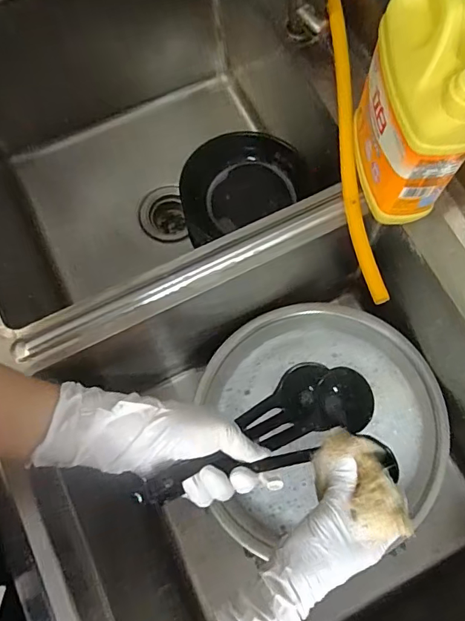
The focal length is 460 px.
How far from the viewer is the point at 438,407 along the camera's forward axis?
25.58 inches

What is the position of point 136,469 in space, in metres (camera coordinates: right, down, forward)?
(-0.073, 0.125, 0.371)

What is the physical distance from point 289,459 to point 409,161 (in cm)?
28.6

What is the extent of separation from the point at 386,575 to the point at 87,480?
1.477 feet

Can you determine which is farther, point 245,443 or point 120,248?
point 120,248

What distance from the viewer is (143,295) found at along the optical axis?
1.735ft

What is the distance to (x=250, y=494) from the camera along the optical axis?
66.5cm

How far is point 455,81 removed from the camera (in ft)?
1.091

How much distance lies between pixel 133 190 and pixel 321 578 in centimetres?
81.5

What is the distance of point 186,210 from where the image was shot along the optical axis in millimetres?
745

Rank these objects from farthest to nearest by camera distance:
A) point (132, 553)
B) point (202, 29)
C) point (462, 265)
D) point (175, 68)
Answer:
point (175, 68) → point (202, 29) → point (132, 553) → point (462, 265)

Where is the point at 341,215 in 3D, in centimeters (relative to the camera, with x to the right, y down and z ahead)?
(13.1, -11.2, 53.8)

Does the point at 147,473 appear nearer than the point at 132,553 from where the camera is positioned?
Yes

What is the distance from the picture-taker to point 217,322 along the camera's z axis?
677mm

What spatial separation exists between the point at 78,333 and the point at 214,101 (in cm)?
59.3

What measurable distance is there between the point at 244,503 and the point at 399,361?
31.1 centimetres

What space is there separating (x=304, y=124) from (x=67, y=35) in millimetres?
473

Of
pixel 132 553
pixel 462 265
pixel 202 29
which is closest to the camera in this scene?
pixel 462 265

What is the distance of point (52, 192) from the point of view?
94.5 cm

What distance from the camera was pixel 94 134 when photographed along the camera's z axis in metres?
0.915

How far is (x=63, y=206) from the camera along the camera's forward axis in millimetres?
962

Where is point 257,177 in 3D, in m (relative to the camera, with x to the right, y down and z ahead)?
(0.041, -0.203, 0.713)

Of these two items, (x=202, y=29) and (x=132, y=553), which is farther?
(x=202, y=29)
